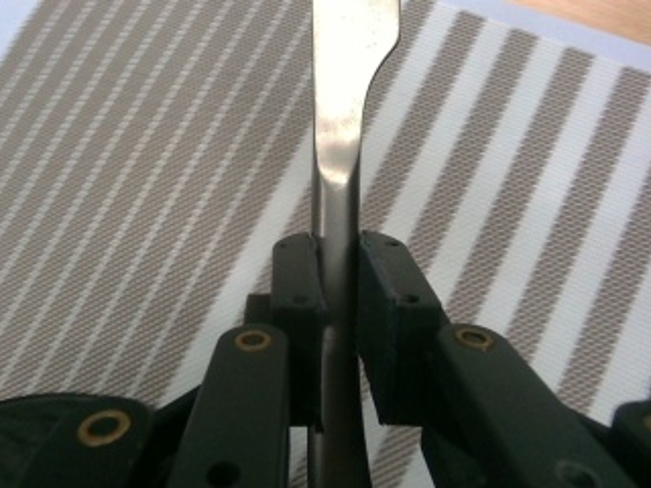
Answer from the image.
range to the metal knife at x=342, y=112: 100 millimeters.
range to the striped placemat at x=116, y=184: 183 millimeters.
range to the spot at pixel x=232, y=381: 60 millimeters.
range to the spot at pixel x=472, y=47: 187 millimeters.
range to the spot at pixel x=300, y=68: 190 millimeters.
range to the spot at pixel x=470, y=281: 166 millimeters.
